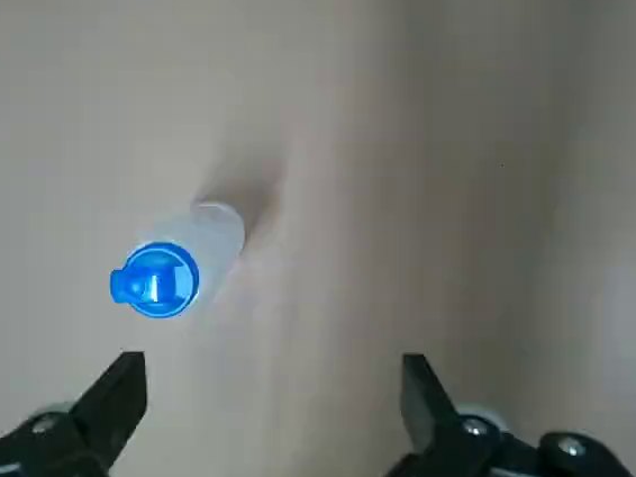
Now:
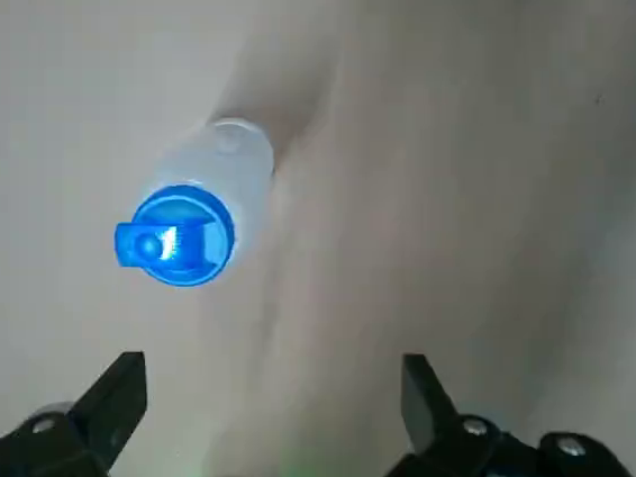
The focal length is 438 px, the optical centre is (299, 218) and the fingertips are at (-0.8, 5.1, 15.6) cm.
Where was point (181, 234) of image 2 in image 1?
[158, 277]
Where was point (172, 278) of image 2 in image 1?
[152, 311]
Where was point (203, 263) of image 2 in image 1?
[175, 298]
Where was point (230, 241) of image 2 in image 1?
[196, 280]
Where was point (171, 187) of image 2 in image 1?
[153, 243]
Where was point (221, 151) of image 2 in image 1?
[196, 222]
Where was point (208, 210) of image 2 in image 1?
[178, 259]
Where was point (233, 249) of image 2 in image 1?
[198, 286]
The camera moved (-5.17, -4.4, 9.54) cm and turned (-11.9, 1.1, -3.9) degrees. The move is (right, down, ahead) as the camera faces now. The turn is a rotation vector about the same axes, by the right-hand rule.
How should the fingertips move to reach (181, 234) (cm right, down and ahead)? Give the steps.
Same point in image 1: (158, 277)
Lens distortion: small
With the camera's turn undone = (158, 277) rotated by (11.9, -1.1, 3.9) degrees = (149, 176)
Disparity in y = 176 - 234 = -58 px
Pixels from centre = 176 - 218 = -42 px
Depth = (focal length * move down - pixels from centre * move ahead) / disparity = (438 * (-4.4) - (-42) * 9.54) / (-58) = (-1927.2 - (-400.68)) / (-58) = -1526.52 / (-58) = 26.3 cm
Right of the camera = (x - centre x) * depth / focal length = (181 - 299) * 26.3 / 438 = -7.1 cm
Down from the camera = (y - centre y) * depth / focal length = (234 - 218) * 26.3 / 438 = 1.0 cm
From the fingertips = (right, down, depth) - fingertips = (-7.1, 1.0, 26.3) - (-0.8, 5.1, 15.6) = (-6.3, -4.1, 10.7) cm
Between the fingers? no
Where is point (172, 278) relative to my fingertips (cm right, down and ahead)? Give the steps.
Same point in image 1: (152, 311)
Lens distortion: small
With the camera's turn undone = (152, 311) rotated by (11.9, -1.1, 3.9) degrees = (143, 209)
Disparity in y = 209 - 278 = -69 px
Pixels from centre = 209 - 218 = -9 px
Depth = (focal length * move down - pixels from centre * move ahead) / disparity = (438 * (-4.4) - (-9) * 9.54) / (-69) = (-1927.2 - (-85.86)) / (-69) = -1841.34 / (-69) = 26.7 cm
Right of the camera = (x - centre x) * depth / focal length = (172 - 299) * 26.7 / 438 = -7.7 cm
Down from the camera = (y - centre y) * depth / focal length = (278 - 218) * 26.7 / 438 = 3.7 cm
From the fingertips = (right, down, depth) - fingertips = (-7.7, 3.7, 26.7) - (-0.8, 5.1, 15.6) = (-6.9, -1.4, 11.1) cm
Between the fingers? no
